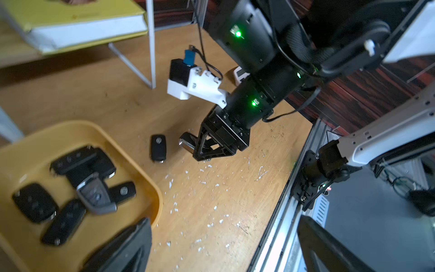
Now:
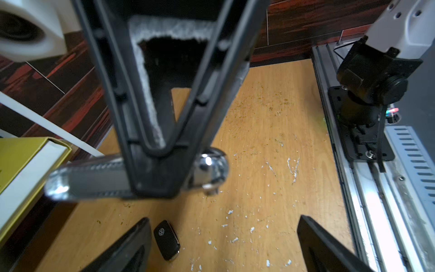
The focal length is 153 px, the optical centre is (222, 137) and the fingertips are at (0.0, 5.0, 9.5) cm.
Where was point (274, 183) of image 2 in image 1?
[245, 172]
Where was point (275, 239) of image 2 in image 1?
[227, 199]
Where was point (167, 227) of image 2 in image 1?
[164, 141]
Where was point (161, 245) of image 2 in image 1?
[152, 148]
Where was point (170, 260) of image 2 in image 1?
[154, 162]
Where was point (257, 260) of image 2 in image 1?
[210, 202]
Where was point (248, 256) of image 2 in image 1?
[206, 196]
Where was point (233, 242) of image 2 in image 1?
[201, 183]
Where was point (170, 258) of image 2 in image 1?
[154, 161]
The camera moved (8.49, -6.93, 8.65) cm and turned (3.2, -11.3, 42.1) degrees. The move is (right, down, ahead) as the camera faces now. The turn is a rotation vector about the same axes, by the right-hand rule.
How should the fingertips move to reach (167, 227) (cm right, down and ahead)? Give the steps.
Same point in image 1: (164, 141)
Lens distortion: small, but non-square pixels can throw off triangulation
Estimated depth ≈ 29.5 cm
Right of the camera ≈ -10.7 cm
Down from the camera ≈ 16.2 cm
From the fingertips = (right, down, depth) - fingertips = (-10.7, 16.2, 29.5) - (0.0, 5.0, 9.5) = (-10.7, 11.2, 20.0) cm
Would the fingertips close on that exact spot? no
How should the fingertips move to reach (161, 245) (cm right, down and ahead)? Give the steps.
Same point in image 1: (152, 148)
Lens distortion: small, but non-square pixels can throw off triangulation
Estimated depth ≈ 27.9 cm
Right of the camera ≈ -11.4 cm
Down from the camera ≈ 18.6 cm
From the fingertips = (right, down, depth) - fingertips = (-11.4, 18.6, 27.9) - (0.0, 5.0, 9.5) = (-11.4, 13.6, 18.4) cm
Would the fingertips close on that exact spot? no
